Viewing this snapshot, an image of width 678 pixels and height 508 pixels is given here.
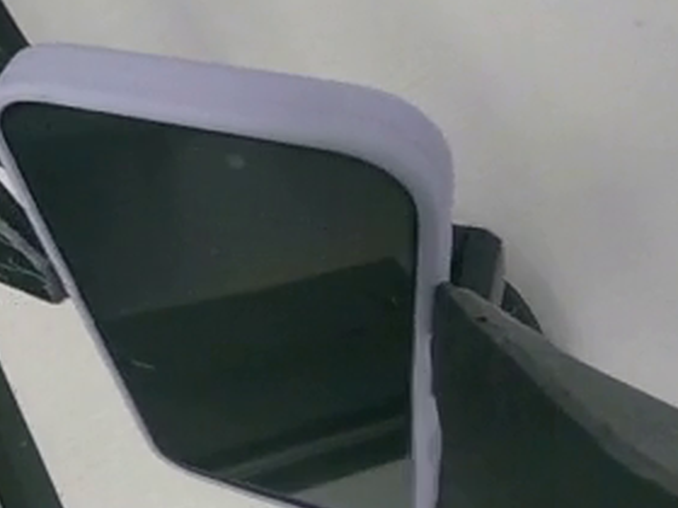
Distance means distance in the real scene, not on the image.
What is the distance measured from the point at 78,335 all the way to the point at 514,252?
0.188m

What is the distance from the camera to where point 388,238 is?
5.63 inches

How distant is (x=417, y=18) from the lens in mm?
396

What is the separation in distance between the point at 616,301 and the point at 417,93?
11.1cm

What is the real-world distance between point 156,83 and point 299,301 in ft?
0.151

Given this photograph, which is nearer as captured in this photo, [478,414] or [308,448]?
[478,414]

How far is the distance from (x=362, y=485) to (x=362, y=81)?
0.232 metres

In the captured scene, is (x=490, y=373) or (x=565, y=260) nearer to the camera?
(x=490, y=373)

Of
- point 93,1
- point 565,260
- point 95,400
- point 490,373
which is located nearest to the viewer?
point 490,373

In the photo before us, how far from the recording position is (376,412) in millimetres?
178

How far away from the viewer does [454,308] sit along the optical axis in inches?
5.53

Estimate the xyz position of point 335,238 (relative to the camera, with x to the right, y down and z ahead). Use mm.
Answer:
(-1, -3, 145)

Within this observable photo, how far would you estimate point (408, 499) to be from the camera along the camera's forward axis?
0.198 meters

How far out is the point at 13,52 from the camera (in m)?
0.187

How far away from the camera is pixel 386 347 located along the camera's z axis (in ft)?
0.533

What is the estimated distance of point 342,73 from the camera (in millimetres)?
399

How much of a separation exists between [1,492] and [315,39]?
240mm

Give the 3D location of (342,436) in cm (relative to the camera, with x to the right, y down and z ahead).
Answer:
(0.0, 3.5, 18.7)

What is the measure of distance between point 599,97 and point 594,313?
82 millimetres

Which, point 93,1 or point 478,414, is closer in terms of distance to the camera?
point 478,414

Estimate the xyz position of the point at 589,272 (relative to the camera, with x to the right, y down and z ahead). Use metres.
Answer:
(0.091, 0.006, 0.365)

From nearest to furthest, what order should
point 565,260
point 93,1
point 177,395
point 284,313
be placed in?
point 284,313 → point 177,395 → point 565,260 → point 93,1

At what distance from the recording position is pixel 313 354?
17.0 cm
